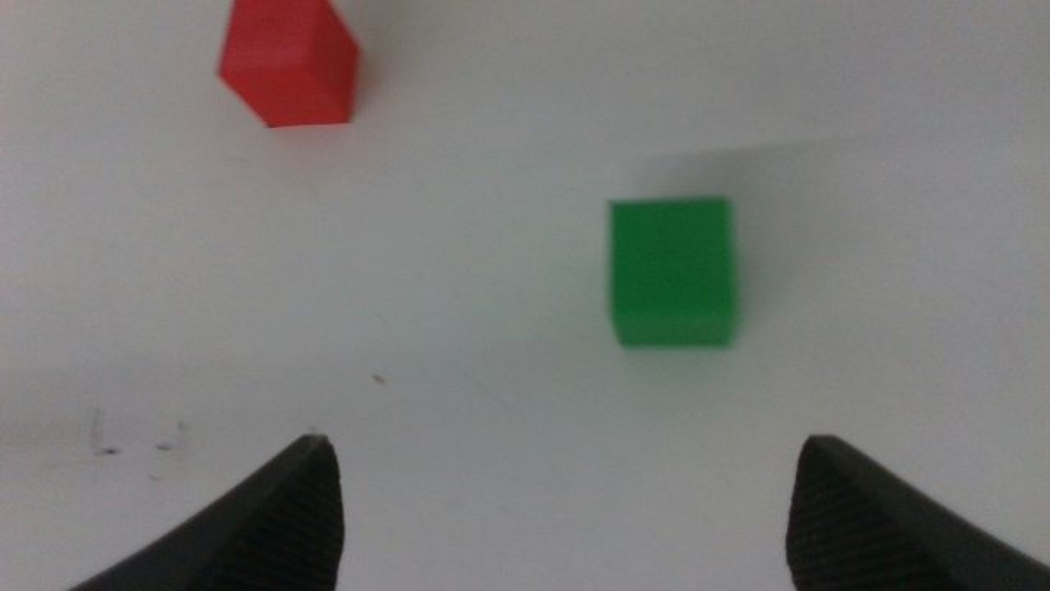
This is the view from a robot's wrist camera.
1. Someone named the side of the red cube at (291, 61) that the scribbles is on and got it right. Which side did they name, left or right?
left
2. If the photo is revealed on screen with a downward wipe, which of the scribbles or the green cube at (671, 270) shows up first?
the green cube
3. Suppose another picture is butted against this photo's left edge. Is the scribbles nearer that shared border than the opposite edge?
yes
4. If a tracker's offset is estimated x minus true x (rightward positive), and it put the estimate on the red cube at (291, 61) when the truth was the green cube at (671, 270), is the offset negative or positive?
negative
